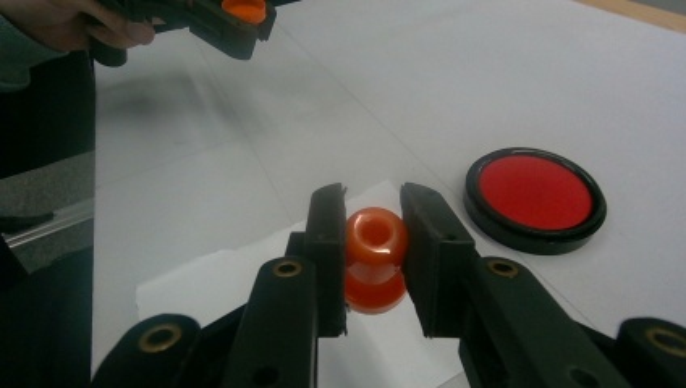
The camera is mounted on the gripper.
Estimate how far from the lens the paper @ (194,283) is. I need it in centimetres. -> 17.8 cm
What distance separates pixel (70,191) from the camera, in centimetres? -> 121.8 cm
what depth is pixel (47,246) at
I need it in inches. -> 42.4 in
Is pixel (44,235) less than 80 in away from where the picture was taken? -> yep
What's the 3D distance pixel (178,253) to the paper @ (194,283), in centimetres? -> 2.5 cm
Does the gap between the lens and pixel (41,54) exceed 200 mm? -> yep
